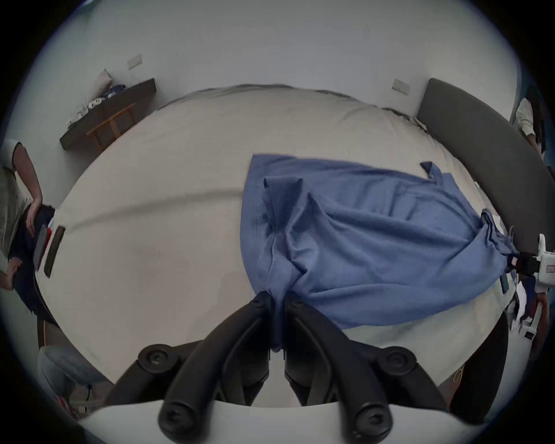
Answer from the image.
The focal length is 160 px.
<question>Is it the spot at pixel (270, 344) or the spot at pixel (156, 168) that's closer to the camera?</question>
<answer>spot at pixel (270, 344)</answer>
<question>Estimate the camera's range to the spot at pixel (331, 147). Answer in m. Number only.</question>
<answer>0.356</answer>
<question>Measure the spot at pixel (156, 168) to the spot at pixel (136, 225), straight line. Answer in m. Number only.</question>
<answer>0.160</answer>
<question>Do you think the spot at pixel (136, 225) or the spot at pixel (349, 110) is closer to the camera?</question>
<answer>spot at pixel (136, 225)</answer>
